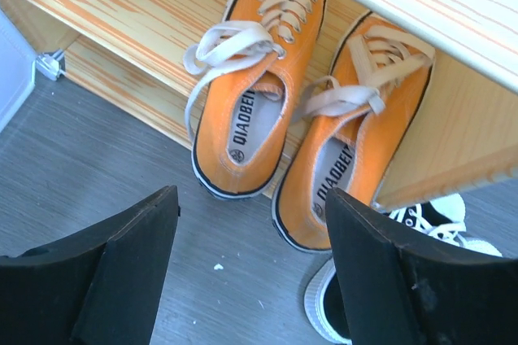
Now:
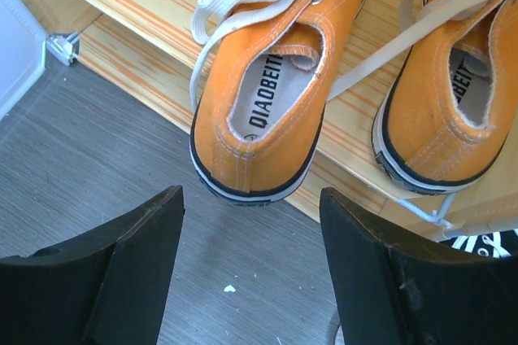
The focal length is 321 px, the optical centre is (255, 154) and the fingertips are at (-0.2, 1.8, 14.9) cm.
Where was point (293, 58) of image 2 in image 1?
[265, 93]
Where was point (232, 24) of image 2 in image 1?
[221, 70]
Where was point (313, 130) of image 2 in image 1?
[280, 147]
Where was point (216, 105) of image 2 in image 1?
[216, 137]
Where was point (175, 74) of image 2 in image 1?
[157, 87]
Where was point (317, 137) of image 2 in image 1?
[282, 151]
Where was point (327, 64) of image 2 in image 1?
[288, 107]
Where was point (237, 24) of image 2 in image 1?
[224, 70]
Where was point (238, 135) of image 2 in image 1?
[233, 159]
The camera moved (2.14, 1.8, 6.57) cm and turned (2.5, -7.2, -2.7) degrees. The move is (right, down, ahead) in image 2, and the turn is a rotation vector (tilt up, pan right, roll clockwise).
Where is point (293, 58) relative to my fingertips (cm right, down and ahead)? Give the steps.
Same point in image 1: (265, 93)
Lens distortion: small
Without the rotation = (265, 93) rotated by (-2.5, 7.2, 2.7) degrees = (308, 108)
Parallax in y = 108 - 58 = 50 px
Pixels from centre = 108 - 154 = -46 px
Depth = (focal length * move down - pixels from centre * move ahead) / parallax = (321 * 1.8 - (-46) * 6.57) / 50 = (577.8 - (-302.22)) / 50 = 880.02 / 50 = 17.6 cm
Right of the camera = (x - centre x) * depth / focal length = (293 - 255) * 17.6 / 321 = 2.1 cm
Down from the camera = (y - centre y) * depth / focal length = (58 - 154) * 17.6 / 321 = -5.3 cm
Offset = (right, down, depth) - fingertips = (2.1, -5.3, 17.6) - (-0.2, 1.8, 14.9) = (2.3, -7.1, 2.7) cm
If I closed now, would that point be between the fingertips? no
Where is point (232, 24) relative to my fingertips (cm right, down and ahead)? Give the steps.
Same point in image 1: (221, 70)
Lens distortion: small
Without the rotation = (221, 70) rotated by (-2.5, 7.2, 2.7) degrees = (265, 85)
Parallax in y = 85 - 24 = 61 px
Pixels from centre = 85 - 154 = -69 px
Depth = (focal length * move down - pixels from centre * move ahead) / parallax = (321 * 1.8 - (-69) * 6.57) / 61 = (577.8 - (-453.33)) / 61 = 1031.13 / 61 = 16.9 cm
Right of the camera = (x - centre x) * depth / focal length = (232 - 255) * 16.9 / 321 = -1.2 cm
Down from the camera = (y - centre y) * depth / focal length = (24 - 154) * 16.9 / 321 = -6.8 cm
Offset = (right, down, depth) - fingertips = (-1.2, -6.8, 16.9) - (-0.2, 1.8, 14.9) = (-1.0, -8.6, 2.0) cm
If I closed now, would that point be between the fingertips? no
